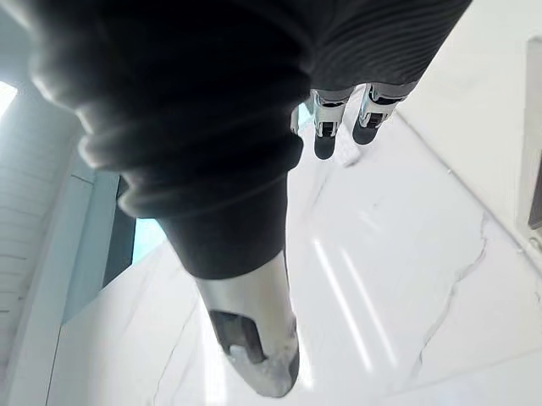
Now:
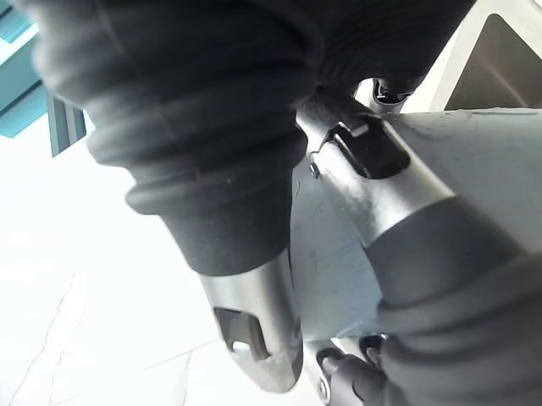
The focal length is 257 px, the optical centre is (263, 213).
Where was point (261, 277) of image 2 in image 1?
moved
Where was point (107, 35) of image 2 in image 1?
on the gripper
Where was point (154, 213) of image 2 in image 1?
on the gripper
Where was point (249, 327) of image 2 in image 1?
moved
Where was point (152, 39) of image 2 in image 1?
on the gripper
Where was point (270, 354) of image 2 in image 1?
moved
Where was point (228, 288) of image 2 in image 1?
moved
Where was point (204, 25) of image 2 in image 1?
on the gripper
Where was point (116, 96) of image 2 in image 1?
on the gripper
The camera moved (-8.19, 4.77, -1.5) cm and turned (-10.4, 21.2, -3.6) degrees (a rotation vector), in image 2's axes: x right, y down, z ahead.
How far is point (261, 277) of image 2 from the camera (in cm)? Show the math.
Same point in image 1: it moved, so can't triangulate
Estimated depth ≈ 6.5 cm
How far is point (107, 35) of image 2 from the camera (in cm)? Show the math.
Same point in image 1: it moves with the camera, so can't triangulate
Estimated depth ≈ 3.9 cm
